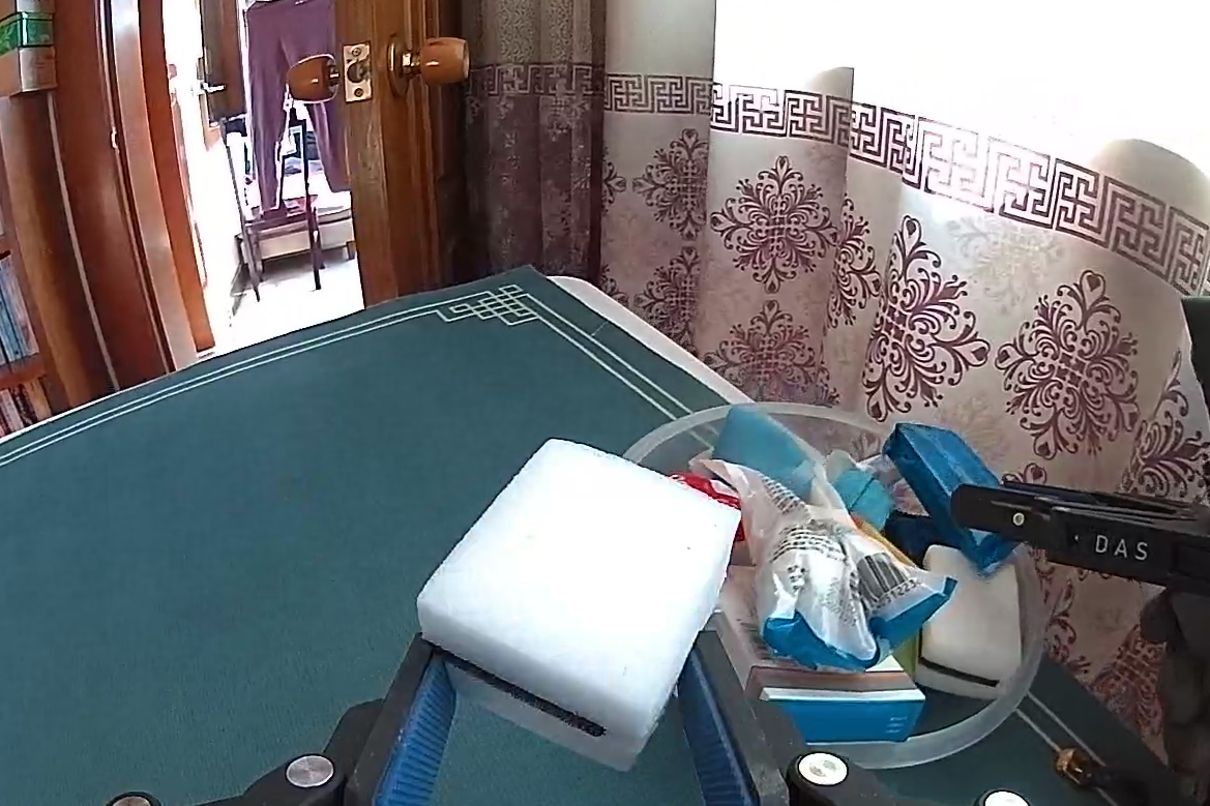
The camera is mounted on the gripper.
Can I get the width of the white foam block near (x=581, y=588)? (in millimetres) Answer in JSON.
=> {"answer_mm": 45}
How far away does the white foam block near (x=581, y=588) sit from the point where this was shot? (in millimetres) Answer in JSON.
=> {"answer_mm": 108}
